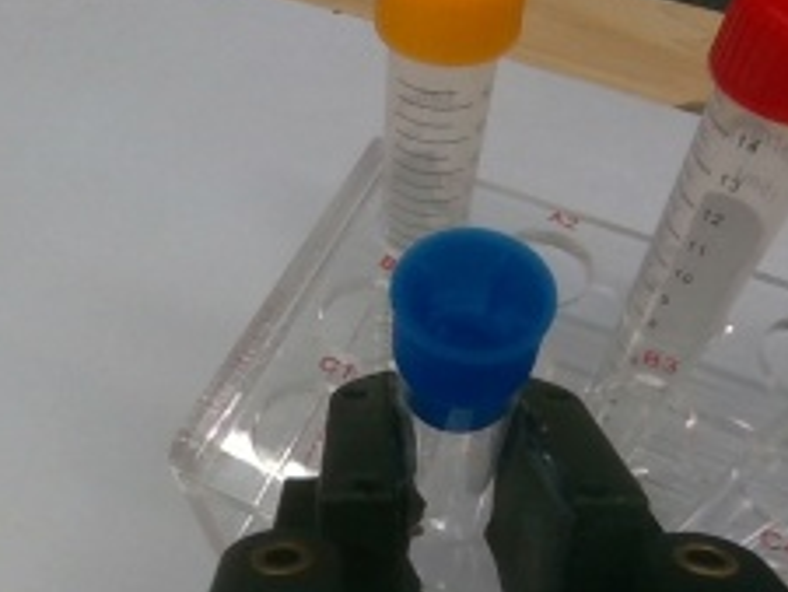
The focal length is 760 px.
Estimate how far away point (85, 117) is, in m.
0.262
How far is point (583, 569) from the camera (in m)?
0.074
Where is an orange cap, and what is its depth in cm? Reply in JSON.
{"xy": [443, 19], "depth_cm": 10.0}
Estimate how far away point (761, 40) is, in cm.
8.7
